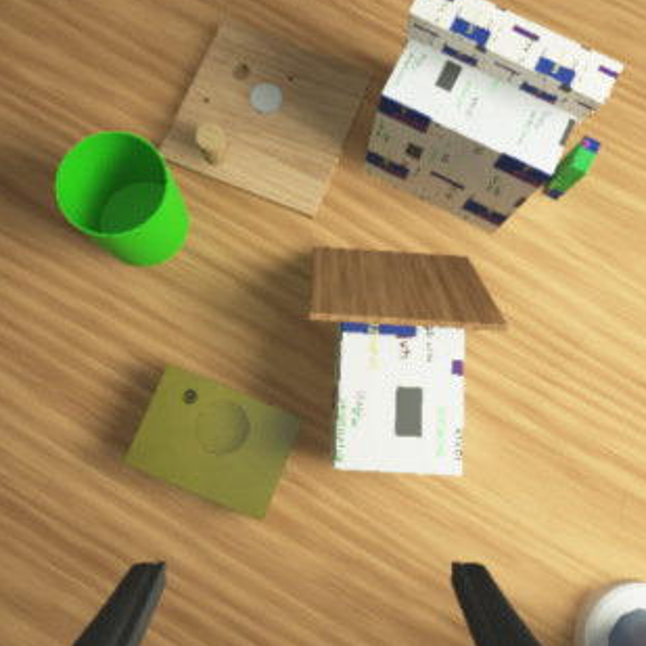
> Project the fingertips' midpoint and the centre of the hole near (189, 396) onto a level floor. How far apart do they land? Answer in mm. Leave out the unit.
98
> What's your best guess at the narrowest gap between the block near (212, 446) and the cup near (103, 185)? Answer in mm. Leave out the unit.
84
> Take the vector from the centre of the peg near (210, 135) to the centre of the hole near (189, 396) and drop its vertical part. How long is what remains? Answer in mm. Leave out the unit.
202
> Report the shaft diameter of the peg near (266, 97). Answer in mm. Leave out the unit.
26
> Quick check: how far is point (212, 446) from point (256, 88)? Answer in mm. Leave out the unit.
294
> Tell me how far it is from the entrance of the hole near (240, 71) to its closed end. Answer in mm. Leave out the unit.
8
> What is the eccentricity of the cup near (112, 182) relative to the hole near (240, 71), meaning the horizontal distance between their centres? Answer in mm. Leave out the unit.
154
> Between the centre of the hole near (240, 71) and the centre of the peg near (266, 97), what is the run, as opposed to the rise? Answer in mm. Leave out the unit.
35
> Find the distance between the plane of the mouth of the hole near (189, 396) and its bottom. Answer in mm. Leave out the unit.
11
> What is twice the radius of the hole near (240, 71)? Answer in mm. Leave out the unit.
16
